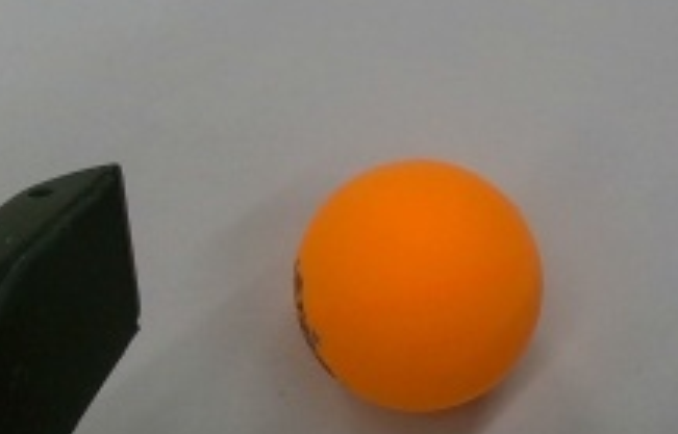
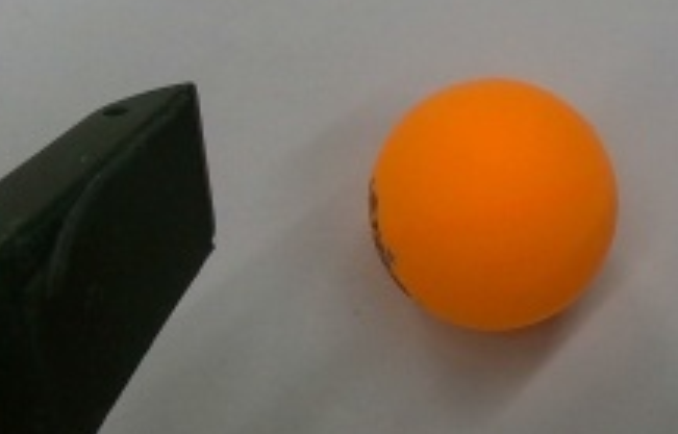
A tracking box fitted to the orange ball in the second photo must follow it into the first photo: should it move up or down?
down
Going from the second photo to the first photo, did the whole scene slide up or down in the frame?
down
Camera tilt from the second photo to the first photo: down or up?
up
